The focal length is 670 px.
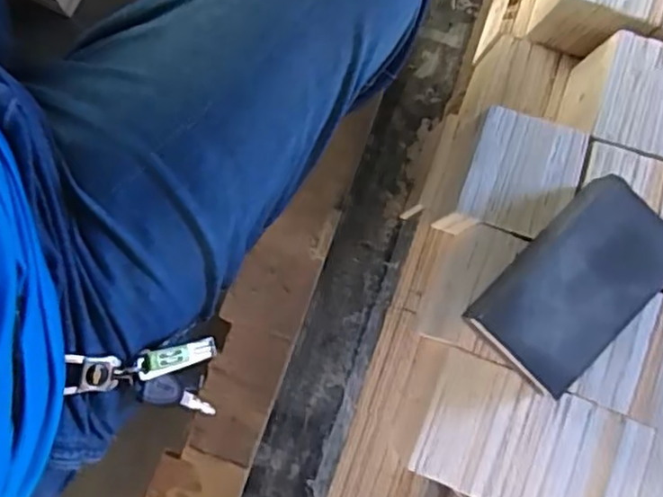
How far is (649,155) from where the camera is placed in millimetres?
523

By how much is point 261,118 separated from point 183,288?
0.135m

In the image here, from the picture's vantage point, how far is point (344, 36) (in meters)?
0.420

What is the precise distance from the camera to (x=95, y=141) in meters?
0.419

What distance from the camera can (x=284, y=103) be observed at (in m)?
0.422

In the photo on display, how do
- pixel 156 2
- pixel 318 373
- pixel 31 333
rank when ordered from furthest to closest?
1. pixel 318 373
2. pixel 156 2
3. pixel 31 333

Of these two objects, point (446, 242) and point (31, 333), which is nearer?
point (31, 333)

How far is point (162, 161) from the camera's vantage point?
408mm

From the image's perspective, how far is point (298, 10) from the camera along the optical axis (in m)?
0.404

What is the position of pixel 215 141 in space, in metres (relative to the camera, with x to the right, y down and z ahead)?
(-0.075, -0.069, 0.414)

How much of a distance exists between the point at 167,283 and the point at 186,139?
0.344ft

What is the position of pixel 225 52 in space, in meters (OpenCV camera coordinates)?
(-0.068, -0.126, 0.407)

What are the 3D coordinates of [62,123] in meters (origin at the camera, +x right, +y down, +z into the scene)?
(-0.183, -0.085, 0.427)

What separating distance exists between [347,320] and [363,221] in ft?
0.326

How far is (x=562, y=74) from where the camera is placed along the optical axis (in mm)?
626

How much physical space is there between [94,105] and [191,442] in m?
0.428

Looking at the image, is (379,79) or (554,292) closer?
(554,292)

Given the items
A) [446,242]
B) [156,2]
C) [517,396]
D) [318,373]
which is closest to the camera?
[156,2]

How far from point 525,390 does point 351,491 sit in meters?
0.172

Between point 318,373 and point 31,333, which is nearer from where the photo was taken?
point 31,333

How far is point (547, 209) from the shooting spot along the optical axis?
511mm

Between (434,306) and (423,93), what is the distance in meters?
0.240

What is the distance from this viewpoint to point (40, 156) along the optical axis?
1.300 ft
